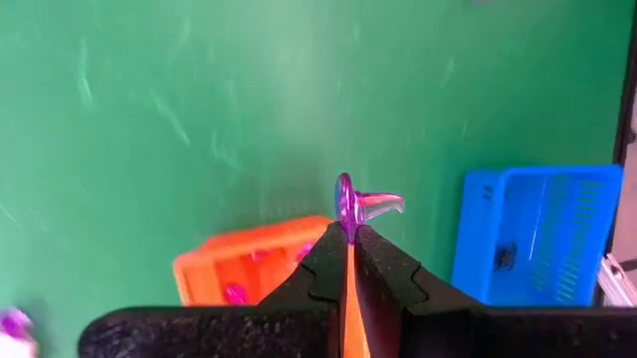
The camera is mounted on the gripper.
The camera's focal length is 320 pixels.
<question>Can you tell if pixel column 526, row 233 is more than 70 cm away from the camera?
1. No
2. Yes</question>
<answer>1. No</answer>
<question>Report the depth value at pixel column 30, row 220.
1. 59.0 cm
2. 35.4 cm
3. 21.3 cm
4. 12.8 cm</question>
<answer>3. 21.3 cm</answer>
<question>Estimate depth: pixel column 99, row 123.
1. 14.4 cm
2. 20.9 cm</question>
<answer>2. 20.9 cm</answer>
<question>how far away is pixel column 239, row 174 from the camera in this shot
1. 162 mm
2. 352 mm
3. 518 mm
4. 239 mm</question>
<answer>4. 239 mm</answer>
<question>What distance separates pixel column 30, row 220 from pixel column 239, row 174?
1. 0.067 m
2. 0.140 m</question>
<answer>2. 0.140 m</answer>
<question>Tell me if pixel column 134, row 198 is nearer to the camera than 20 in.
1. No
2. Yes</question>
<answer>2. Yes</answer>
